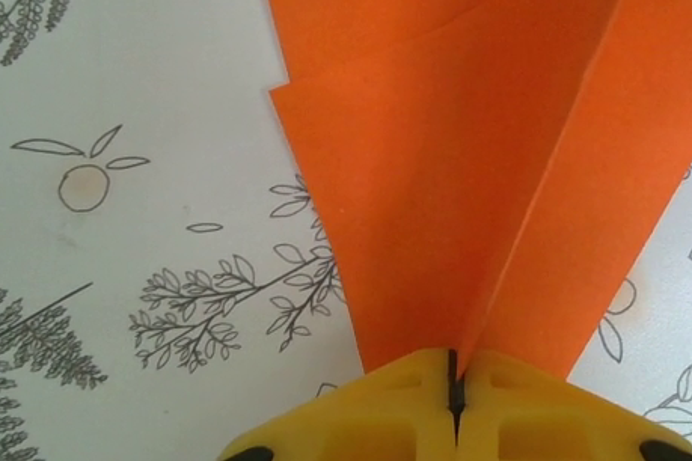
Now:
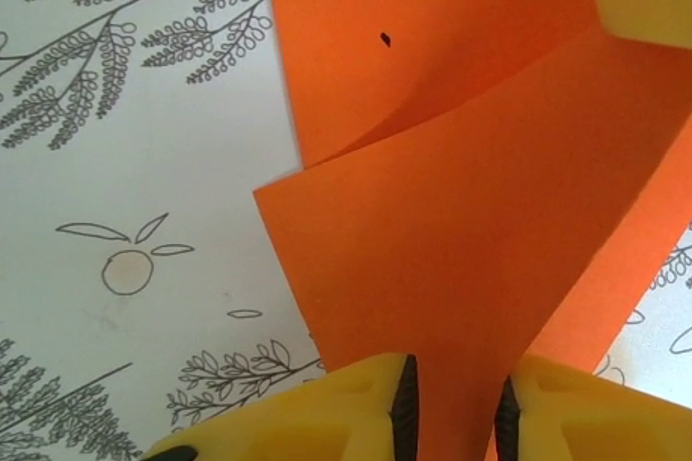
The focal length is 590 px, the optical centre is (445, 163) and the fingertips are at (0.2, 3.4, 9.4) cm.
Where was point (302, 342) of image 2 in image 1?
[266, 256]
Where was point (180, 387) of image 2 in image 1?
[142, 308]
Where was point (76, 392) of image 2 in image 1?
[38, 314]
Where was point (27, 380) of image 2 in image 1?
out of view
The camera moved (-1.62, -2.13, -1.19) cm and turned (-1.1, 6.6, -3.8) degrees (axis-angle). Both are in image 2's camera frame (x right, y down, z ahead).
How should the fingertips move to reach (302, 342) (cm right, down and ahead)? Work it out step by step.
Match in image 1: (266, 256)
Lens distortion: small
With the camera's turn undone = (266, 256) rotated by (1.1, -6.6, 3.8) degrees = (184, 233)
Parallax in x = 184 − 302 = -118 px
Pixels from centre = 184 − 445 = -261 px
Depth = (focal length × move right − pixels from centre × move ahead) ÷ parallax = (590 × (-1.62) − (-261) × (-1.19)) ÷ (-118) = (-955.8 − 310.59) ÷ (-118) = -1266.39 ÷ (-118) = 10.7 cm
Right of the camera = (x − centre x) × depth ÷ focal length = (302 − 445) × 10.7 ÷ 590 = -2.6 cm
Down from the camera = (y − centre y) × depth ÷ focal length = (342 − 163) × 10.7 ÷ 590 = 3.2 cm
Offset = (right, down, depth) − fingertips = (-2.6, 3.2, 10.7) − (0.2, 3.4, 9.4) = (-2.8, -0.2, 1.3) cm
Would closing now pinch that exact spot? maybe
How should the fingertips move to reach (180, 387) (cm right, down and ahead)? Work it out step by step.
Match in image 1: (142, 308)
Lens distortion: small
With the camera's turn undone = (142, 308) rotated by (1.1, -6.6, 3.8) degrees = (42, 282)
Parallax in x = 42 − 180 = -138 px
Pixels from centre = 42 − 445 = -403 px
Depth = (focal length × move right − pixels from centre × move ahead) ÷ parallax = (590 × (-1.62) − (-403) × (-1.19)) ÷ (-138) = (-955.8 − 479.57) ÷ (-138) = -1435.37 ÷ (-138) = 10.4 cm
Right of the camera = (x − centre x) × depth ÷ focal length = (180 − 445) × 10.4 ÷ 590 = -4.7 cm
Down from the camera = (y − centre y) × depth ÷ focal length = (387 − 163) × 10.4 ÷ 590 = 3.9 cm
Offset = (right, down, depth) − fingertips = (-4.7, 3.9, 10.4) − (0.2, 3.4, 9.4) = (-4.9, 0.5, 1.0) cm
Would closing now pinch that exact spot? maybe
